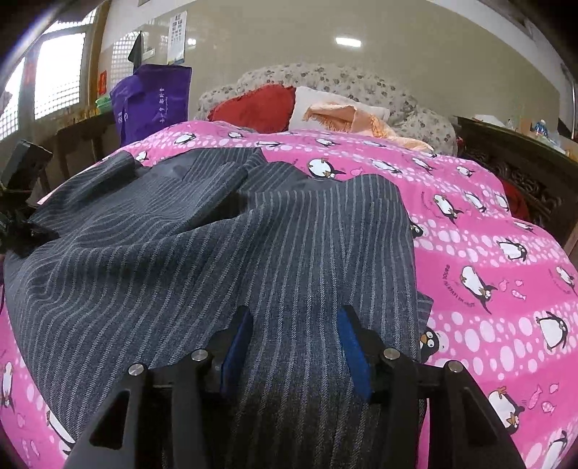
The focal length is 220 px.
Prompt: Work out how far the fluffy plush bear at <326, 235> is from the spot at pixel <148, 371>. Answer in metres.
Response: Not found

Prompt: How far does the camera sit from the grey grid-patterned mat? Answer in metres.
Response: No grey grid-patterned mat visible

